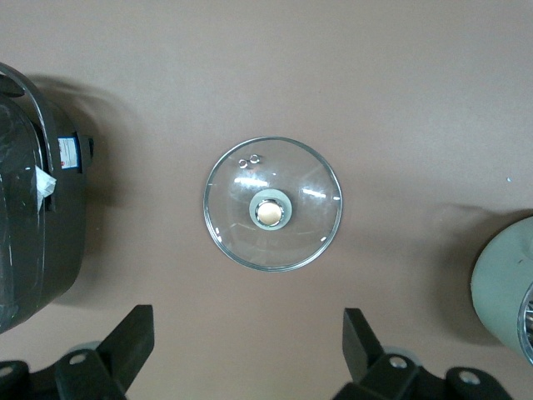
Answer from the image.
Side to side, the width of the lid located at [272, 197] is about 24 centimetres.
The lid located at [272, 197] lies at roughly 52 centimetres from the camera.
